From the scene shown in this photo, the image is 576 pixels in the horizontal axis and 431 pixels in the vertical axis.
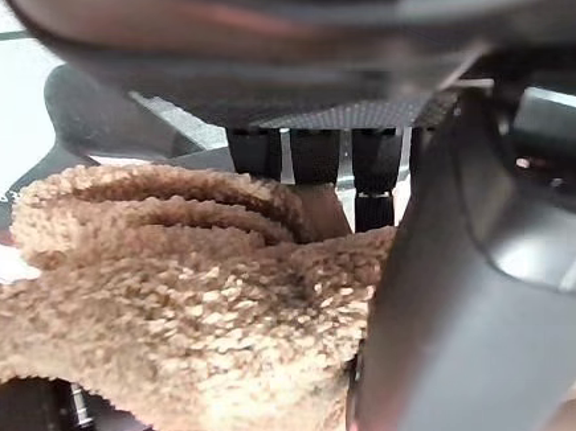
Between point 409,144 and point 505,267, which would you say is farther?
point 409,144

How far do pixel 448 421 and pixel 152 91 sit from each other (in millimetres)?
77

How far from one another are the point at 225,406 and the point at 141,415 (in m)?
0.017

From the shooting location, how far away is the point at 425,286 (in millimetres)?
62

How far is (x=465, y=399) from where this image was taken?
0.066 metres

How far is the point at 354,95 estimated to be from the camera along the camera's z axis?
0.065 meters

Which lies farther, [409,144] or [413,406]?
[409,144]

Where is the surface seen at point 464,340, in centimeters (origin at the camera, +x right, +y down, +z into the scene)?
(2.8, 2.0, 6.0)

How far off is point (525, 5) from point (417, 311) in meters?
0.045

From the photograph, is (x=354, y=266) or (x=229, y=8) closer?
(x=229, y=8)

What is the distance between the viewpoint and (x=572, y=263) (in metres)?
0.048

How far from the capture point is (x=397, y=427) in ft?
0.249

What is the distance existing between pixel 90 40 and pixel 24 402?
0.321ft

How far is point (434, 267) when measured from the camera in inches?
2.36

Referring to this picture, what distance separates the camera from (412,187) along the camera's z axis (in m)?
0.066

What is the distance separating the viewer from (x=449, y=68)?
0.176 ft

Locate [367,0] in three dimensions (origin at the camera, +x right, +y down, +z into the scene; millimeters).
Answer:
(9, -25, 47)
